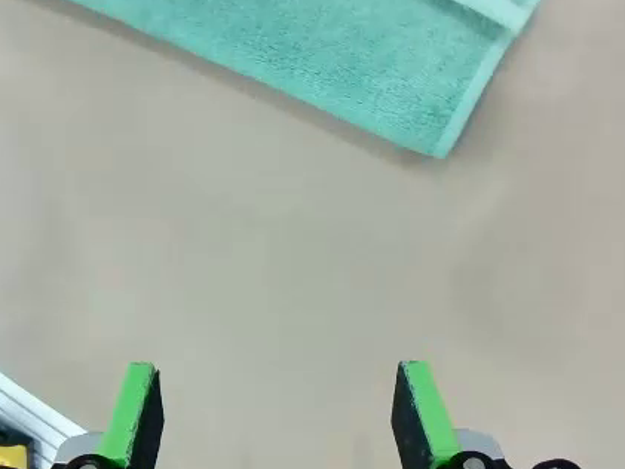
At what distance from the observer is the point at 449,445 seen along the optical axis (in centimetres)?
10.8

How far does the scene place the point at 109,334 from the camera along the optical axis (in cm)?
35.6

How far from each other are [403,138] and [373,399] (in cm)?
16.3

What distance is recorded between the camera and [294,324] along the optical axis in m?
0.330

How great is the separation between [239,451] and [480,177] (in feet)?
0.804

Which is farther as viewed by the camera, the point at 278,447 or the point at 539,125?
the point at 278,447

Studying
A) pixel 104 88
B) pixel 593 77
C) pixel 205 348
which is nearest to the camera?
pixel 593 77

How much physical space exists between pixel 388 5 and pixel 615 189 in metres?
0.166

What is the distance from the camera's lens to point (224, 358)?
13.54 inches

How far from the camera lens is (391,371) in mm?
326

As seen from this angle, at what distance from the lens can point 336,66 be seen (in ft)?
0.956

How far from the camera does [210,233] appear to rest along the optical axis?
1.072 feet

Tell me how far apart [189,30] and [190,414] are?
25.7 cm

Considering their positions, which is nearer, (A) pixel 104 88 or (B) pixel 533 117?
(B) pixel 533 117

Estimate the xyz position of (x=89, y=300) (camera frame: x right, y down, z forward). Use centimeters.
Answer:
(-15.5, 4.6, 35.3)

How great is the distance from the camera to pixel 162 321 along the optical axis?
0.345 meters

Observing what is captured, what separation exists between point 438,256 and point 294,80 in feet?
0.423

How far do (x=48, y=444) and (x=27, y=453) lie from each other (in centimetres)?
3.0

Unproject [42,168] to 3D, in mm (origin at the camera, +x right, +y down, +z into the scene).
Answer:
(-185, -47, 337)

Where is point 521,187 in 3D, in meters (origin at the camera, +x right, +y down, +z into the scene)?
(0.119, -0.027, 0.290)

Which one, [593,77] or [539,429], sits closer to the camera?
[593,77]

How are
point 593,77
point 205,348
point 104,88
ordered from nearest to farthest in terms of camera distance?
point 593,77 → point 104,88 → point 205,348

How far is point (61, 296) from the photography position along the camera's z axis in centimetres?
35.7
